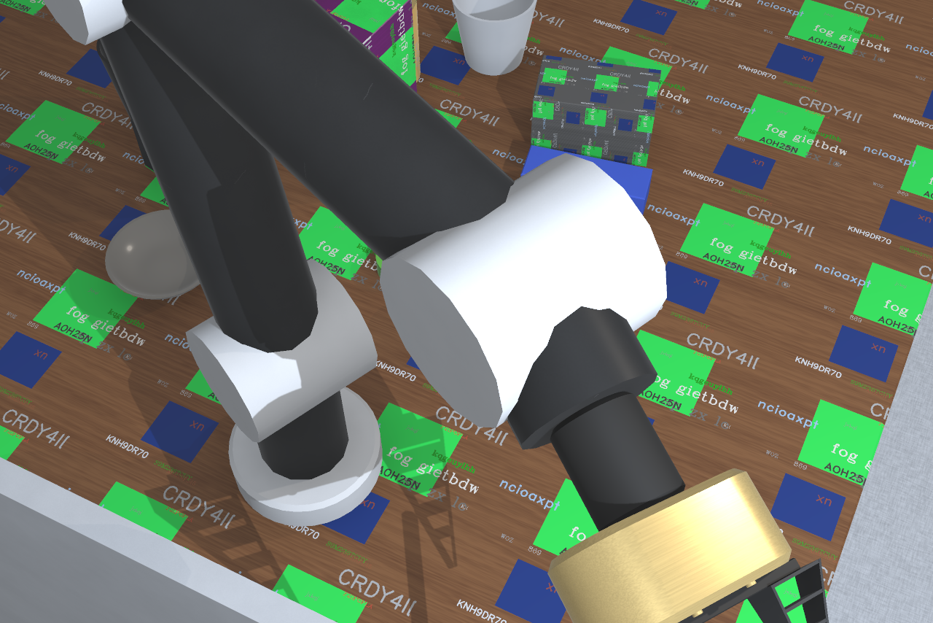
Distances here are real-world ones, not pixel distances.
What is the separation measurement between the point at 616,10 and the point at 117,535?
891mm

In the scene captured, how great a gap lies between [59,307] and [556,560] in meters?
0.741

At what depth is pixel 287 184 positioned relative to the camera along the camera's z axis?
122.1 cm

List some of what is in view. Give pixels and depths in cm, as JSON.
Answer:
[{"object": "box", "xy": [595, 109], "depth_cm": 117.9}]

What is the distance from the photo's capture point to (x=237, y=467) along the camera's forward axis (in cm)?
99.3

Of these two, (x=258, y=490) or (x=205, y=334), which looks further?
(x=258, y=490)

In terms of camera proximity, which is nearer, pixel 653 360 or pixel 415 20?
pixel 653 360

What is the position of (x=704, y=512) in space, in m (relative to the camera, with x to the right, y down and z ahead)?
(0.107, 0.090, 0.541)

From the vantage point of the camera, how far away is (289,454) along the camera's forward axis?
95.2 centimetres

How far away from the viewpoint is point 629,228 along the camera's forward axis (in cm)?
56.9

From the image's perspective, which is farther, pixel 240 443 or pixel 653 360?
pixel 653 360

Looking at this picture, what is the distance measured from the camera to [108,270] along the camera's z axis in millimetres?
1127

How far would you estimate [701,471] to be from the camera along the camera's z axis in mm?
1026

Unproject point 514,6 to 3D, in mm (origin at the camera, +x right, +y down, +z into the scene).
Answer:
(52, -332, 1309)

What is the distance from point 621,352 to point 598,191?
3.08 inches

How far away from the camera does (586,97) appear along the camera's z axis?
118.5 centimetres

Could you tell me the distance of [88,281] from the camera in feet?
3.777

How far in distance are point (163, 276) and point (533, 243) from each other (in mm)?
675
